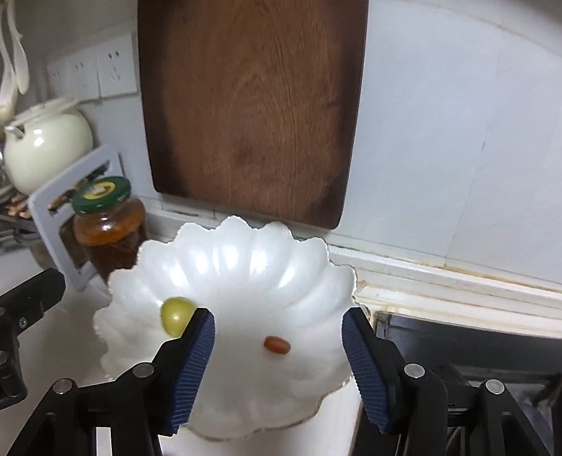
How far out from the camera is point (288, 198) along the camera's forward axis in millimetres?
336

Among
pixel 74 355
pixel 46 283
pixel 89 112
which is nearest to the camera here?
pixel 46 283

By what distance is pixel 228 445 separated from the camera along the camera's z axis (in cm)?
21.6

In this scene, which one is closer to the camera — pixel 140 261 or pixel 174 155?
pixel 140 261

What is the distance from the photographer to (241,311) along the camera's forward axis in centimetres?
34.6

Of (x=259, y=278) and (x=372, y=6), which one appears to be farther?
(x=259, y=278)

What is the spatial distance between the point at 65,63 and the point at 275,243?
48.3 cm

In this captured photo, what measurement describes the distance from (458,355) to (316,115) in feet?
1.064

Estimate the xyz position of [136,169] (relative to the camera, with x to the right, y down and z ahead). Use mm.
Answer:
(-238, -98, 434)

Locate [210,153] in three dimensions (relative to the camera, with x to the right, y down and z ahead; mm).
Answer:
(-85, -91, 338)

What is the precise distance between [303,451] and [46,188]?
410mm

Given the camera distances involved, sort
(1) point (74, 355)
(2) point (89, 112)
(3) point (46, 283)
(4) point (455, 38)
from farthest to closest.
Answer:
1. (2) point (89, 112)
2. (1) point (74, 355)
3. (4) point (455, 38)
4. (3) point (46, 283)

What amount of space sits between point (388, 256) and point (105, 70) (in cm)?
49.6

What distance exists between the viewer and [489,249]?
319 mm

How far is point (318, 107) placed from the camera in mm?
268

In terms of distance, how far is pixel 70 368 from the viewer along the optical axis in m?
0.258

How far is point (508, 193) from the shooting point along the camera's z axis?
0.888ft

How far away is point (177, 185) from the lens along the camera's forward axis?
381mm

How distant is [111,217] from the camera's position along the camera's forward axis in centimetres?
30.5

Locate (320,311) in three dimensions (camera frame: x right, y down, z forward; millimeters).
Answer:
(47, 98, 332)
